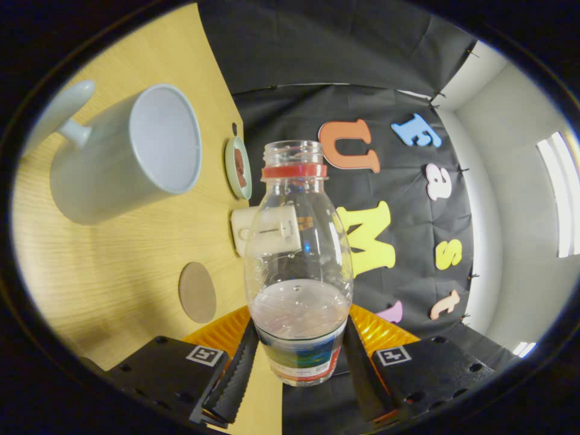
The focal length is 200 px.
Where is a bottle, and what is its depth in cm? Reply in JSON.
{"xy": [298, 249], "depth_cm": 8.8}
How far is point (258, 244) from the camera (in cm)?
9.3
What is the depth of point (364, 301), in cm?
84.3
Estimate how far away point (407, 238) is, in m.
0.920
